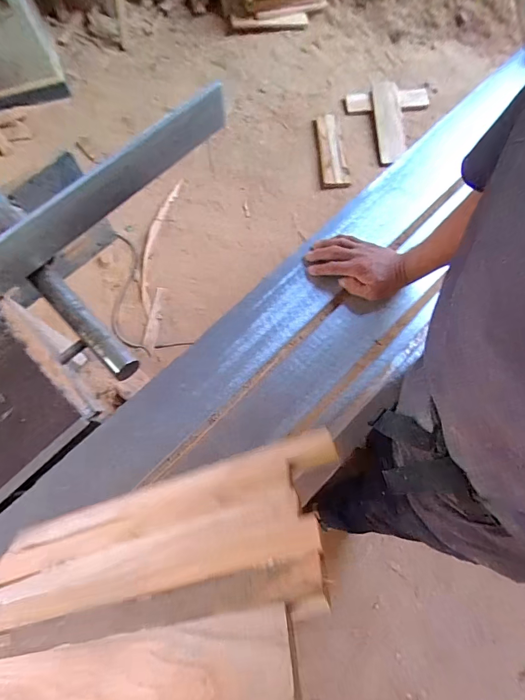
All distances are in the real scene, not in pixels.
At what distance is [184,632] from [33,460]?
406 mm

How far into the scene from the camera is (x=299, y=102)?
1691mm

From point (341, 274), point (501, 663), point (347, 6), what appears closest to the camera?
point (341, 274)

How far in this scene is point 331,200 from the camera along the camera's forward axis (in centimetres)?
168.6

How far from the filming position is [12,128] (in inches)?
68.81

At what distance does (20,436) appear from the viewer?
24.14 inches

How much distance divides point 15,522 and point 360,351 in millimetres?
577

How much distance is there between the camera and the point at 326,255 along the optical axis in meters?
0.663

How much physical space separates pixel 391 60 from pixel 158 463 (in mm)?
1988

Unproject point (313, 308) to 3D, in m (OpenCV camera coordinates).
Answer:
(0.088, -0.071, 0.671)

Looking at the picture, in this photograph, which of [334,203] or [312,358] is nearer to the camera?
[312,358]

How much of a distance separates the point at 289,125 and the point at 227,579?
180.4 centimetres

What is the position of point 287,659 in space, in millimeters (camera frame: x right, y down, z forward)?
(18, 221, 277)

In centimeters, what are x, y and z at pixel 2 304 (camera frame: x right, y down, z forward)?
(-46.9, -8.2, 70.0)

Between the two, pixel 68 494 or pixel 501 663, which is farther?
pixel 501 663

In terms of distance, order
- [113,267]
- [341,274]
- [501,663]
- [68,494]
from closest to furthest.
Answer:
1. [68,494]
2. [341,274]
3. [501,663]
4. [113,267]

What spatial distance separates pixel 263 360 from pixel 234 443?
0.468ft

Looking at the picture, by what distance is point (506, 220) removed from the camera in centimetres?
27.1

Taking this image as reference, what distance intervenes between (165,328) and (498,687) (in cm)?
163.9

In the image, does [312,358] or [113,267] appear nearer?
[312,358]

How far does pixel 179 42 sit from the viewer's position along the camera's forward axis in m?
1.698

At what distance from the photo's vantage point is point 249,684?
0.273 m

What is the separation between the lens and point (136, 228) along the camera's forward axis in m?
1.720
